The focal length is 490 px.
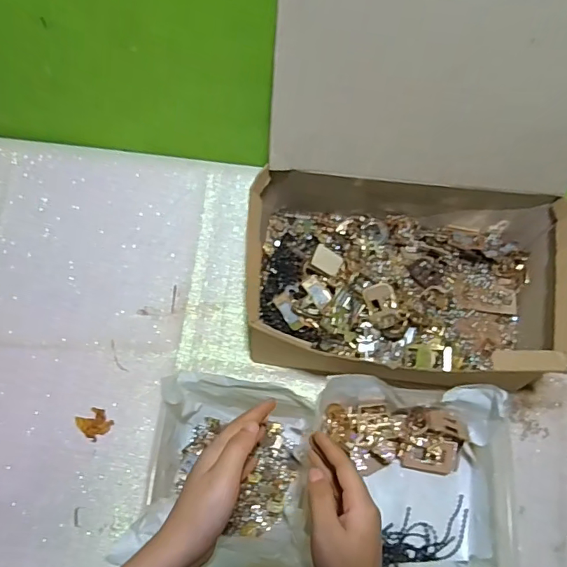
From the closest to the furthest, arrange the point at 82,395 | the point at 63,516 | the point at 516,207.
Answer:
1. the point at 63,516
2. the point at 82,395
3. the point at 516,207

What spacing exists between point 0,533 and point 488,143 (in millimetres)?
651

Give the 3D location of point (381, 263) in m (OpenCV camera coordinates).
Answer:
(0.112, -0.015, 0.584)

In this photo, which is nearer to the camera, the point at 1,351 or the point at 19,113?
the point at 1,351

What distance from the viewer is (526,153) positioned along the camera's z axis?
53.5cm

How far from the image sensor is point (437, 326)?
558 mm

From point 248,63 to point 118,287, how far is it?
0.28 metres

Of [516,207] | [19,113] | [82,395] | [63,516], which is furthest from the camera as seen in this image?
[19,113]

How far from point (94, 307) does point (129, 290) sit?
0.154 ft

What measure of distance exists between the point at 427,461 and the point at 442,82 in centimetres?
37.4

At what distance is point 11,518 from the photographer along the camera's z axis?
1.597 ft

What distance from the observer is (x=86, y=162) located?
2.236 ft

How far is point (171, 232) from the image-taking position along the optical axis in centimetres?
64.5

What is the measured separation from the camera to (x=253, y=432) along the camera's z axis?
35.9cm

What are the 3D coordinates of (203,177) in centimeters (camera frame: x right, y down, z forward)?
(-10.6, -12.6, 67.6)

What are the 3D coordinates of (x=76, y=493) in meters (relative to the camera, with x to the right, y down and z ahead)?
(-0.228, 0.231, 0.496)

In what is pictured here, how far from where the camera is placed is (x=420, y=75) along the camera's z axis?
0.51 meters

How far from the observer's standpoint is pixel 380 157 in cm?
55.1

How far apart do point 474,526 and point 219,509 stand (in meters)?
0.31

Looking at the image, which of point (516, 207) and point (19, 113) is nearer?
point (516, 207)

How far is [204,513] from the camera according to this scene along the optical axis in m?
0.32

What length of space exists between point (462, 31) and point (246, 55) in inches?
7.95
